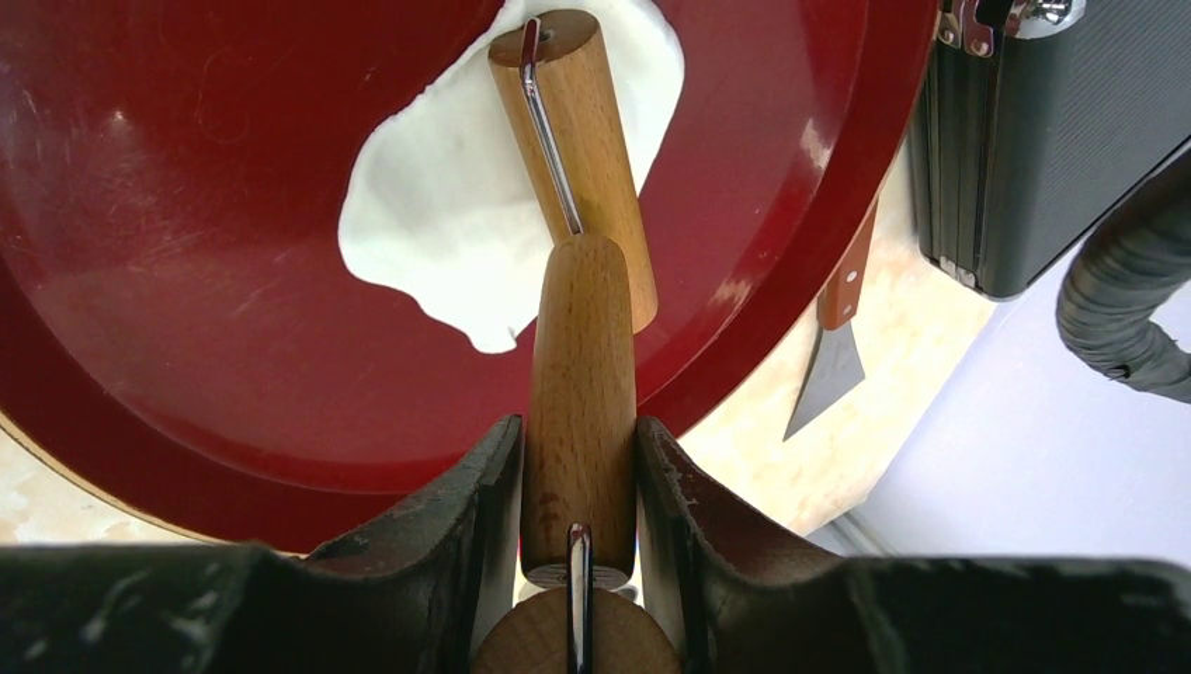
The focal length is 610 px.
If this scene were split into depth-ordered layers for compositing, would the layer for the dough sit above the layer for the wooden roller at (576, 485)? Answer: no
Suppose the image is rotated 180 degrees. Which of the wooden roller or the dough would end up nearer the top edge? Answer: the wooden roller
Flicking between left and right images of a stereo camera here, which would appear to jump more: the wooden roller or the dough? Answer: the wooden roller
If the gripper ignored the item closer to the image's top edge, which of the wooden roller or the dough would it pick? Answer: the wooden roller
